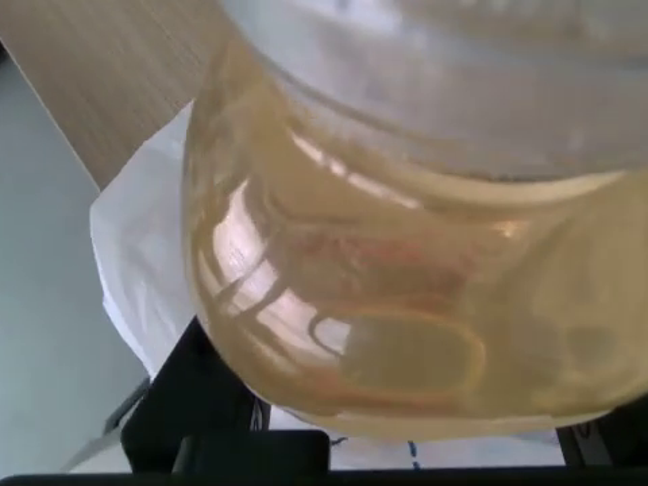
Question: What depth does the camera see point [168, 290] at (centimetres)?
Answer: 19.4 cm

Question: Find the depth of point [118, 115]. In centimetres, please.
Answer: 31.5 cm

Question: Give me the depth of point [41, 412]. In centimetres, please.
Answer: 103.9 cm

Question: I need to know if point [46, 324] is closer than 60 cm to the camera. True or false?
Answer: false

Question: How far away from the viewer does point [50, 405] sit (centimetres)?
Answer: 103.8 cm

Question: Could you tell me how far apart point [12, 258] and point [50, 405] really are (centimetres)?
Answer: 41.4 cm

